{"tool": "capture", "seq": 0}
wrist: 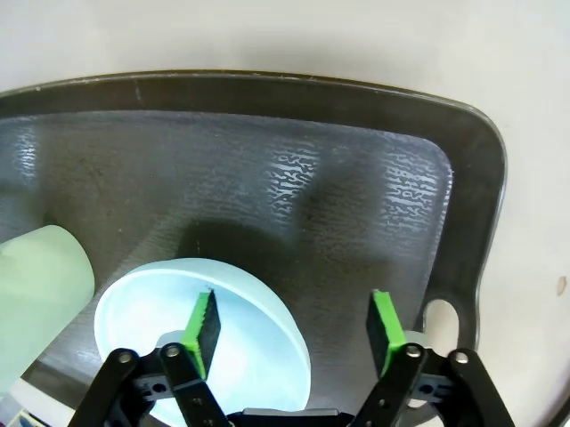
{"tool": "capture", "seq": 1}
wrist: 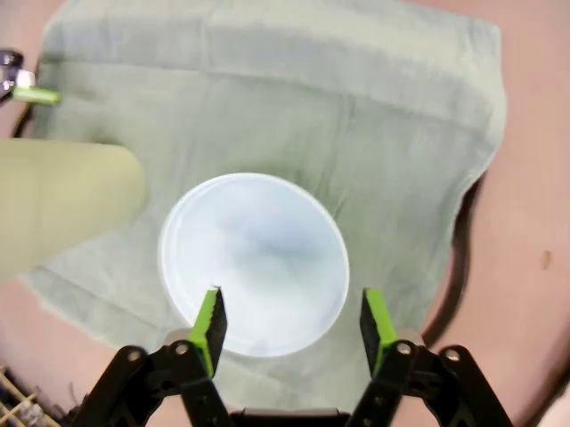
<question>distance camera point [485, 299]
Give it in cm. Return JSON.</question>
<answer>{"value_cm": 21.3}</answer>
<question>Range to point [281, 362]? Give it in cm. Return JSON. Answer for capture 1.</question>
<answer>{"value_cm": 25.0}</answer>
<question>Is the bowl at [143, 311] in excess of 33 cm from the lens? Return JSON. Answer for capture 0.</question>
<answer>{"value": false}</answer>
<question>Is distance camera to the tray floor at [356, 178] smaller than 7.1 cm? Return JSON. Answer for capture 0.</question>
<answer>{"value": false}</answer>
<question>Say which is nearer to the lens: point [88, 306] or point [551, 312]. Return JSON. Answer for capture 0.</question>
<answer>{"value": "point [551, 312]"}</answer>
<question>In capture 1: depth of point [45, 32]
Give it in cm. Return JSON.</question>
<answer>{"value_cm": 21.1}</answer>
